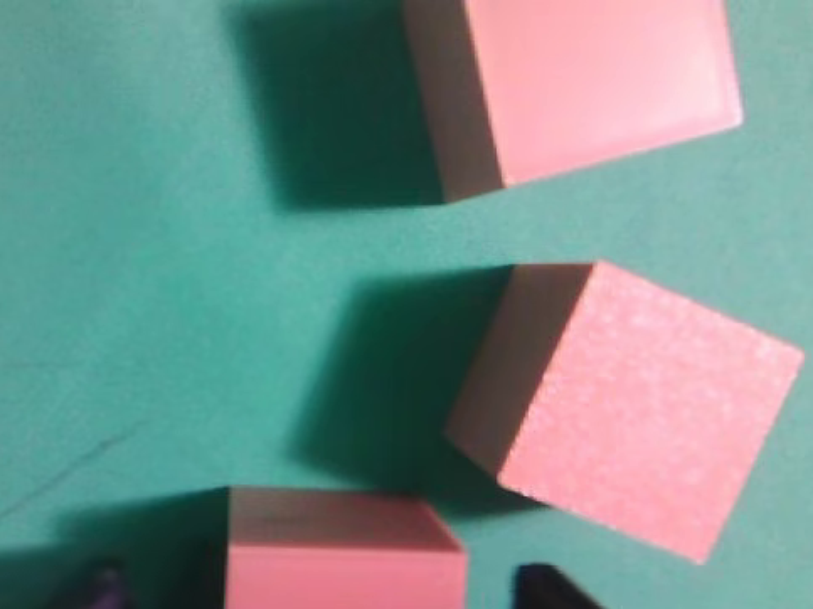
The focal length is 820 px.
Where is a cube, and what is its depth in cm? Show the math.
Location: (616, 402)
Opposite edges: (484, 342), (754, 464)
Size in pixels = √((754 − 484)² + (464 − 342)²) = 296 px
Physical size ≈ 4.1 cm
Distance from the camera = focal length × physical size / size in pixels = 820 × 4.1 / 296 = 11.4 cm
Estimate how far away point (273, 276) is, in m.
0.13
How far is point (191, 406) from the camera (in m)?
0.13
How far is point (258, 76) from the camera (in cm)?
12.3
